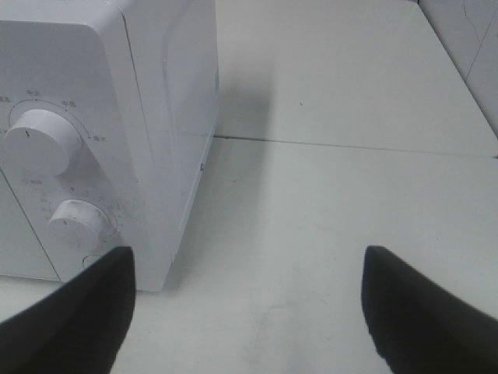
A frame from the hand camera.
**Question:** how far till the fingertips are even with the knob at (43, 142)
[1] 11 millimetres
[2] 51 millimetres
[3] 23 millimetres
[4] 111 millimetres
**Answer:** 4

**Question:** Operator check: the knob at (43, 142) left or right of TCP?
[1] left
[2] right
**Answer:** 1

